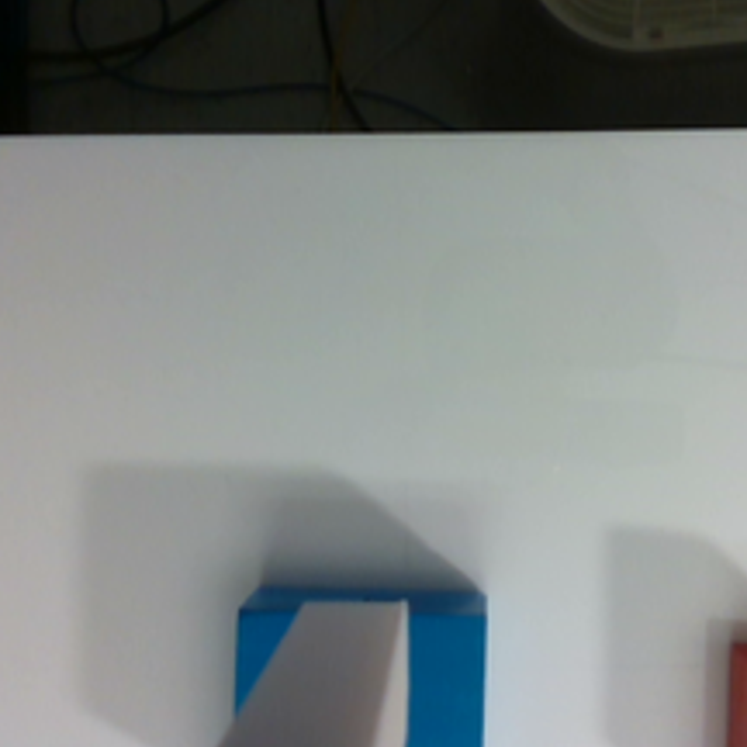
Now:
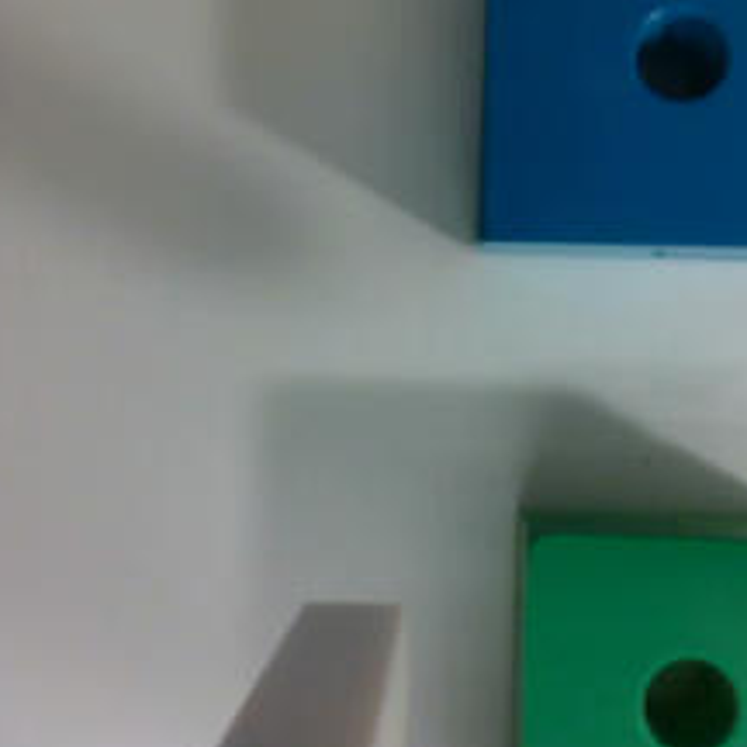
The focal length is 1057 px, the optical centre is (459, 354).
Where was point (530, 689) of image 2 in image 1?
out of view
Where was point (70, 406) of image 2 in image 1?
out of view
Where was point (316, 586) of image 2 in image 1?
out of view
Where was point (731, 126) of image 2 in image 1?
out of view
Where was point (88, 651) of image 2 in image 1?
out of view
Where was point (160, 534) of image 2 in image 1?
out of view
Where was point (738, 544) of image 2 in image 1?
out of view
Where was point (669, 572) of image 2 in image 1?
out of view
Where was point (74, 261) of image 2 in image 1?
out of view
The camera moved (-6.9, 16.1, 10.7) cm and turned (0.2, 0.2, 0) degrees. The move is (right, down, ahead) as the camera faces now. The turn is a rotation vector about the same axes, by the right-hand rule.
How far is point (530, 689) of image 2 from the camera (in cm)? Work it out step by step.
Match in image 1: out of view, so can't triangulate
Estimated depth ≈ 19.1 cm
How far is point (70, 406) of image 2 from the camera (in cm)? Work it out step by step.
Match in image 1: out of view, so can't triangulate
Estimated depth ≈ 22.0 cm
